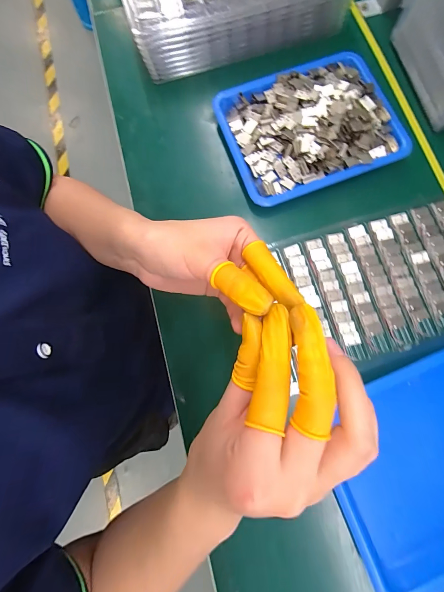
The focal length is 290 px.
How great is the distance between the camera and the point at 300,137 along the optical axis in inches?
13.17

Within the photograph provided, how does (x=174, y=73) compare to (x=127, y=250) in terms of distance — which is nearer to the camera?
(x=127, y=250)

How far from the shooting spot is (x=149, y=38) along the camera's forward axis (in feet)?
1.035

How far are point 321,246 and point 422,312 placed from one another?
0.134 meters

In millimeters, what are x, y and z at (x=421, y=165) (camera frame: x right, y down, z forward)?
(251, -165, 318)

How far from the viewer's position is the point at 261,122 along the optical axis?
338mm

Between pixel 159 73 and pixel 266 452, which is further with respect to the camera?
pixel 159 73

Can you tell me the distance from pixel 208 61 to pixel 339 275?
0.358 m

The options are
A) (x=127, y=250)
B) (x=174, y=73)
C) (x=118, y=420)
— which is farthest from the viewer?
(x=174, y=73)

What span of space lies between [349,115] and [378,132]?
0.047 metres

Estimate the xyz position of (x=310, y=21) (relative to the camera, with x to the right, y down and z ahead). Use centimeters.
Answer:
(12.5, -38.6, 33.3)

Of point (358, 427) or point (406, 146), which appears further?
point (406, 146)

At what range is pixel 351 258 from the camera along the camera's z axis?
0.332 meters

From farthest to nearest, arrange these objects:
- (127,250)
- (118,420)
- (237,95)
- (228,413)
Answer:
(237,95) → (118,420) → (127,250) → (228,413)

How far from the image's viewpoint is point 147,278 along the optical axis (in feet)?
0.748

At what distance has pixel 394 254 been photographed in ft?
1.072

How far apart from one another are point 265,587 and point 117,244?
1.172 ft

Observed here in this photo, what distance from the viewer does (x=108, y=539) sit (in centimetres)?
30.0

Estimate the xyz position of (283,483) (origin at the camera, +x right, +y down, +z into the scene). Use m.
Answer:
(0.029, 0.079, 0.144)

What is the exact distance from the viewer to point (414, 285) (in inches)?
12.72

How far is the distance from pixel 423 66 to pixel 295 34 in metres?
0.185

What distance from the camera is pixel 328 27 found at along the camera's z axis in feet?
1.125

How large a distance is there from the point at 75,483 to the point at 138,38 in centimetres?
45.3
